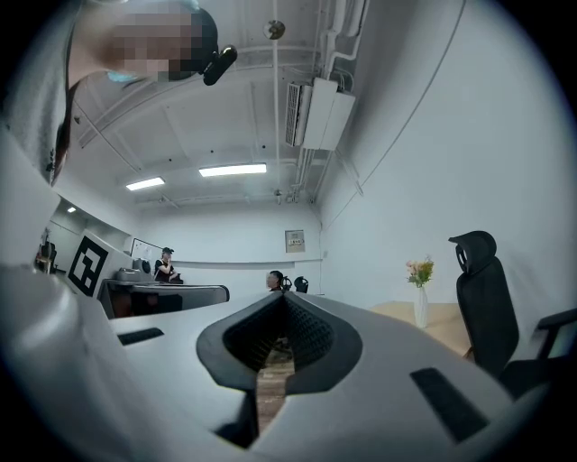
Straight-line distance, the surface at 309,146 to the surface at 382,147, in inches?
roughly 40.8in
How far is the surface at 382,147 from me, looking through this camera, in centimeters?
Around 111.9cm.
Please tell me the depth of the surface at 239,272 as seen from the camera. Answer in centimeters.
Roughly 301.5cm.
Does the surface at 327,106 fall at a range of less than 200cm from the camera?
Yep
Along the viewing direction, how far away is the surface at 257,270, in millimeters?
Looks like 3045mm.
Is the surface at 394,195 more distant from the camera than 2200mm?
Nope
